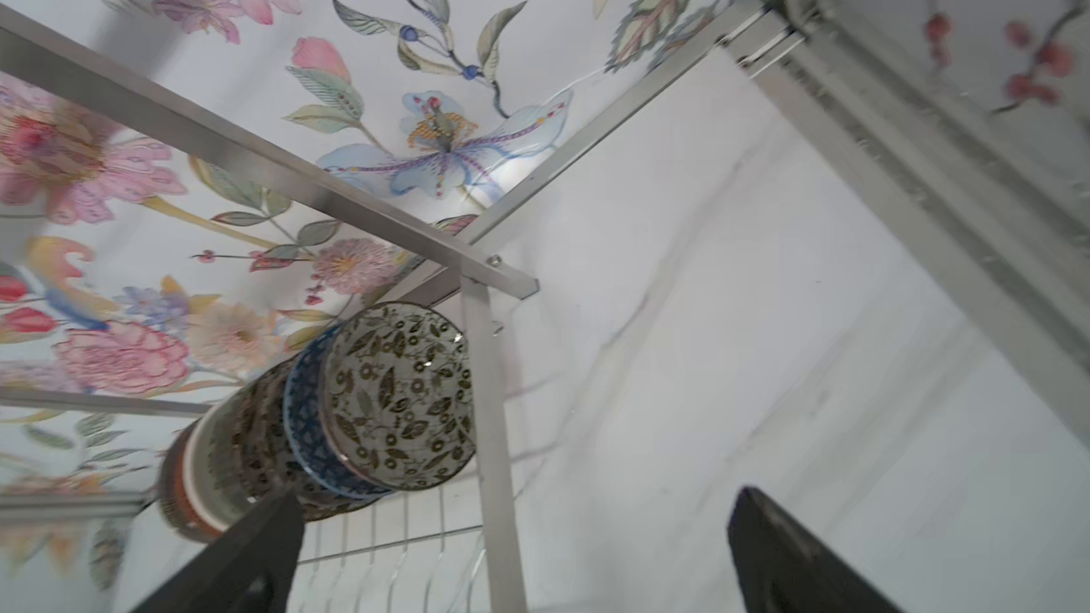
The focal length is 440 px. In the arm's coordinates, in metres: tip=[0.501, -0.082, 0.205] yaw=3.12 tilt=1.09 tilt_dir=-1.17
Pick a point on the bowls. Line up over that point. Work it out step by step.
Bowls: pixel (401, 397)
Where the gripper would land: (736, 503)
Gap right in the image ≈ -0.198 m
Gap up in the image ≈ 0.066 m
Image right, in the arm's axes = (cos(yaw), sin(yaw)) = (cos(3.12), sin(3.12)) = (-1.000, 0.022)
Image up, in the arm's axes = (-sin(yaw), cos(yaw)) = (-0.022, -1.000)
Move = gap right × image right + gap up × image up = -0.198 × (-1.000, 0.022) + 0.066 × (-0.022, -1.000) = (0.197, -0.070) m
Goal = tip + move = (0.501, -0.082) + (0.197, -0.070) = (0.698, -0.152) m
Length of the move = √(0.197² + (-0.070)²) = 0.209 m
Lined up already (within 0.02 m)? 0.209 ≥ 0.02, so no
